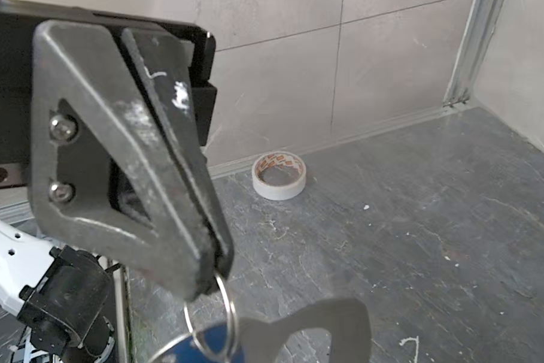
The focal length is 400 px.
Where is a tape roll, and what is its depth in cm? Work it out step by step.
Pixel: (278, 176)
Endpoints: (251, 176), (306, 176)
Apparent span = 306 - 251 = 55 px
Real span ≈ 9.4 cm
Depth = focal length * real span / apparent span = 400 * 9.4 / 55 = 68.4 cm
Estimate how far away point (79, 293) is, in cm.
42.0
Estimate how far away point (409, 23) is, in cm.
73.4
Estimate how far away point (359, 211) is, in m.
0.626
